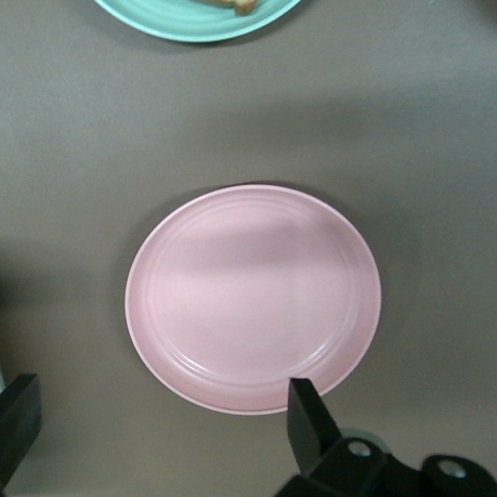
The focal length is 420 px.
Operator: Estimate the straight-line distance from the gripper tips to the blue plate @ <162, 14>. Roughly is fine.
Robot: 25 centimetres
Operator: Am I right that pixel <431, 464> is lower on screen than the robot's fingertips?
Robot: yes
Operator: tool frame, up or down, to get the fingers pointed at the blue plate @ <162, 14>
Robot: up
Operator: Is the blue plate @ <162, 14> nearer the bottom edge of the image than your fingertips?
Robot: no
